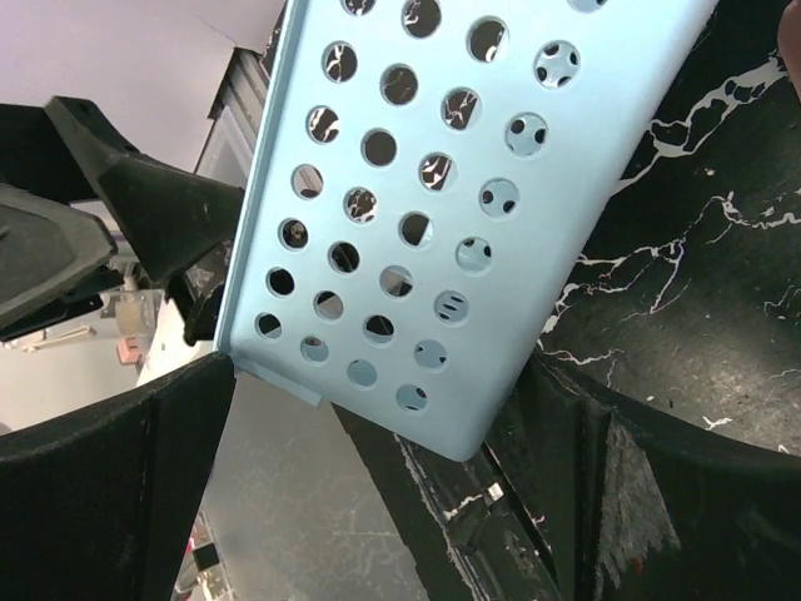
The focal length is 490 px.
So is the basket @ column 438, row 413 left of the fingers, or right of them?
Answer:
right
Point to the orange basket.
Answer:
Not visible.
